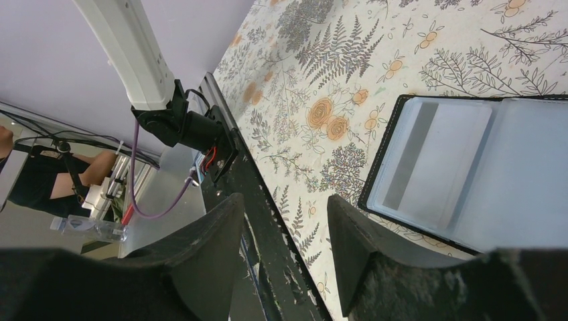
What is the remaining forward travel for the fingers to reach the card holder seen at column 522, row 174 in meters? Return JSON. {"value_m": 0.018}
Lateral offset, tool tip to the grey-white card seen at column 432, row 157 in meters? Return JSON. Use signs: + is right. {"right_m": 0.105}
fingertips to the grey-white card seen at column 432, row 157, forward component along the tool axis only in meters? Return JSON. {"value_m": 0.054}
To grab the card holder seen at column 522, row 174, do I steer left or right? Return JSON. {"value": "right"}
